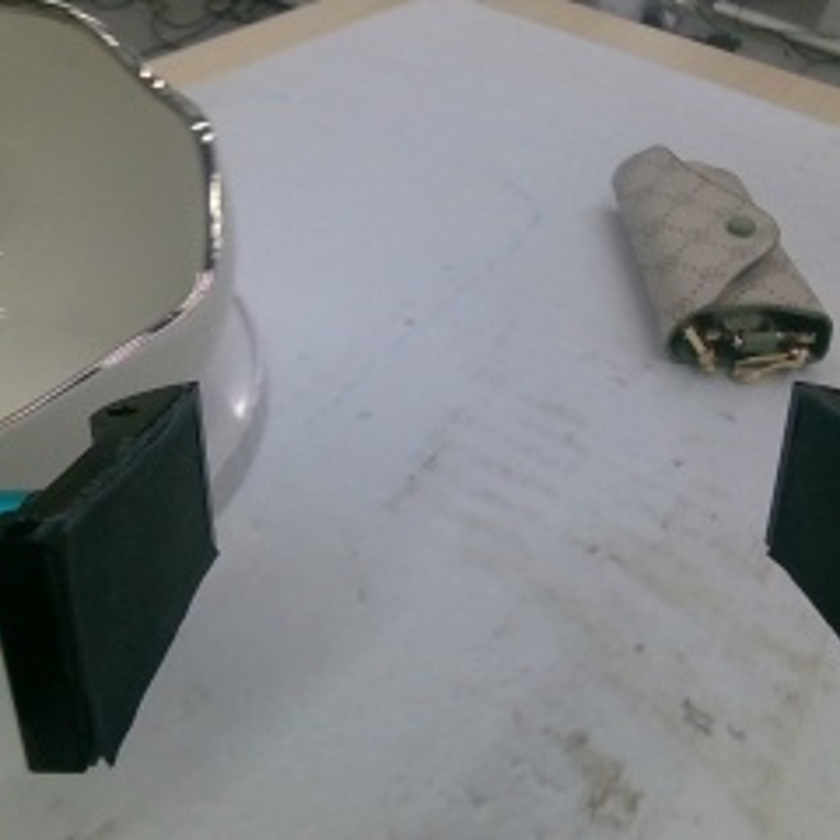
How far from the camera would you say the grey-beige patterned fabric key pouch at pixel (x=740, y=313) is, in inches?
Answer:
The depth is 10.6 in.
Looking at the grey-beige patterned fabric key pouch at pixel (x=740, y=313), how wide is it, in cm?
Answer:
That'd be about 5.6 cm.
